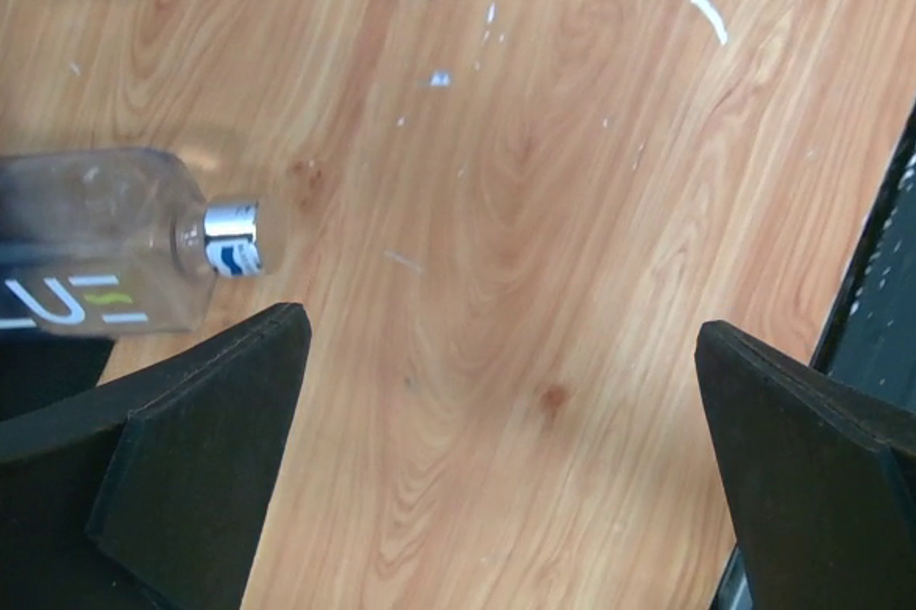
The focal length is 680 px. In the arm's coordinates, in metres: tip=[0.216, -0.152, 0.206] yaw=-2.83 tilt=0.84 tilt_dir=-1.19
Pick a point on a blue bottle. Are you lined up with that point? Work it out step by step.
Blue bottle: pixel (71, 244)
Where the gripper would land if lowered straight down: (535, 266)
Offset right in the image ~ -0.170 m
Offset up in the image ~ 0.012 m
Image right, in the arm's axes = (cos(yaw), sin(yaw)) = (cos(-2.83), sin(-2.83)) = (-0.952, -0.307)
Image up, in the arm's axes = (-sin(yaw), cos(yaw)) = (0.307, -0.952)
Move = offset right * image right + offset up * image up = -0.170 * (-0.952, -0.307) + 0.012 * (0.307, -0.952) = (0.166, 0.041) m
Goal = tip + move = (0.216, -0.152) + (0.166, 0.041) = (0.382, -0.111) m
Distance to move = sqrt(0.166**2 + 0.041**2) = 0.171 m
Lined up (within 0.02 m)? 0.171 >= 0.02, so no
